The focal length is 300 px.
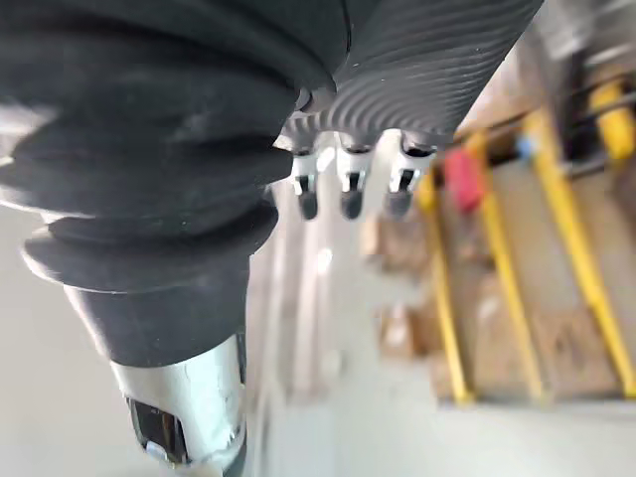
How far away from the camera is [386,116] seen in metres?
0.090

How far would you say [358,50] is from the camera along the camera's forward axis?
64mm

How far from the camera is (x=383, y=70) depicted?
0.072 metres

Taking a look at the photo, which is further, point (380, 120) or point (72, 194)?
point (380, 120)

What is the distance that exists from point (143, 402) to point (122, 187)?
0.189 ft

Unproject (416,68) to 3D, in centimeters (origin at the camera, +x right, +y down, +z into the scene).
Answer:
(2.6, -4.4, 7.2)

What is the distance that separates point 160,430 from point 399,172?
0.449 ft

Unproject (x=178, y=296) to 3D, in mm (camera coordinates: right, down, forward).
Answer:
(-27, 9, 61)

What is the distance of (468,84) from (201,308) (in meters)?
0.087

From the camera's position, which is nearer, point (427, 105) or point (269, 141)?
point (269, 141)

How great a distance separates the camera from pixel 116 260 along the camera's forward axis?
0.167 feet

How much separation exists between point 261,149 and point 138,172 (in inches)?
0.87

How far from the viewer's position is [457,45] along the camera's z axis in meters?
0.066

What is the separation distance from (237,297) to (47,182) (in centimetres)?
4.2

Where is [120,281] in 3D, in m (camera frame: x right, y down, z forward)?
(-0.032, 0.005, 0.051)

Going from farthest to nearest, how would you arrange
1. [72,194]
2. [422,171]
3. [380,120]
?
[422,171] > [380,120] > [72,194]

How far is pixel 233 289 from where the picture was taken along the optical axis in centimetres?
7.0

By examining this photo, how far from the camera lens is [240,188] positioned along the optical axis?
5.6 cm

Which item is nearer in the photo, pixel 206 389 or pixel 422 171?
pixel 206 389

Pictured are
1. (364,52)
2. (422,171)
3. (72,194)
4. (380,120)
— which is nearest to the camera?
(72,194)

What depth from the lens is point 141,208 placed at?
4.7 cm

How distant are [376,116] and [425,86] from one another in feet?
0.053

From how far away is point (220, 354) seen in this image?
3.03 inches
